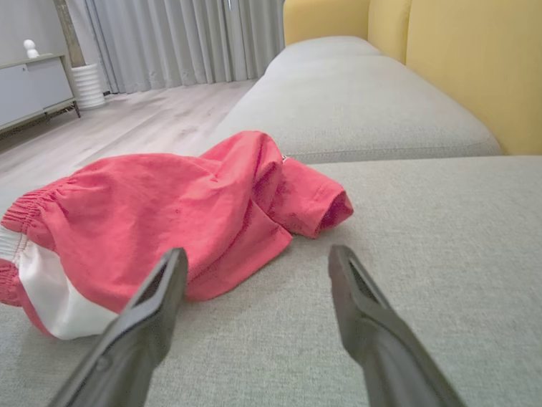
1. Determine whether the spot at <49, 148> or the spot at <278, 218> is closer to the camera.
spot at <278, 218>
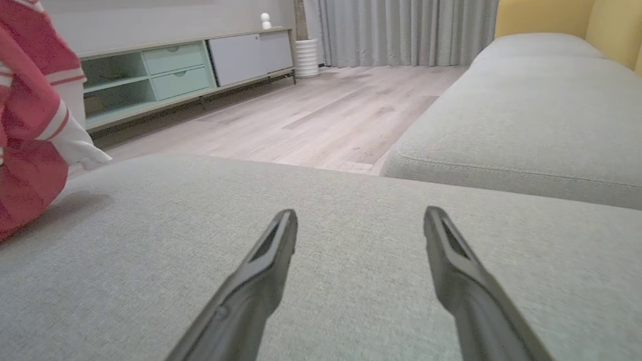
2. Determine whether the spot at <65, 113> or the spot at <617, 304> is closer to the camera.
spot at <617, 304>
